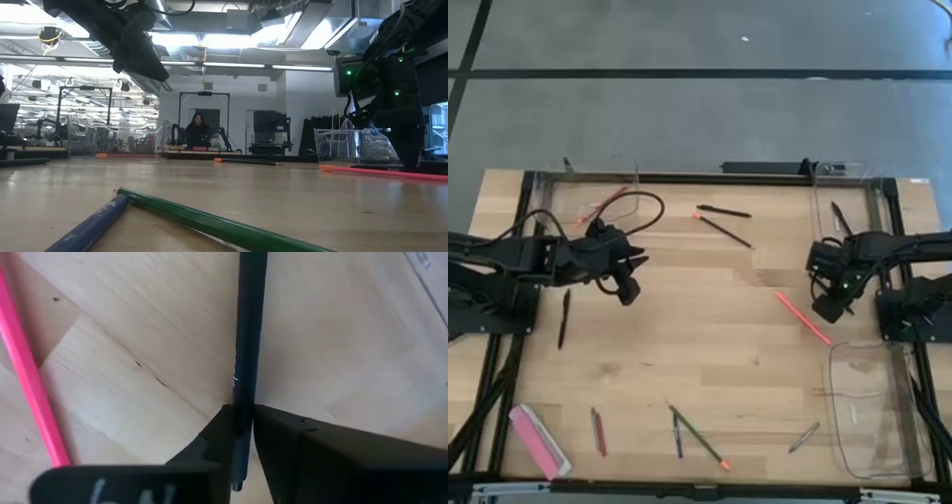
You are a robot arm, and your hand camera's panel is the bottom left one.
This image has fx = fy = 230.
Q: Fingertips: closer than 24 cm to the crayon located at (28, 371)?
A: Yes.
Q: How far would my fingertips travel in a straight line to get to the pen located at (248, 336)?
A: ~3.9 cm.
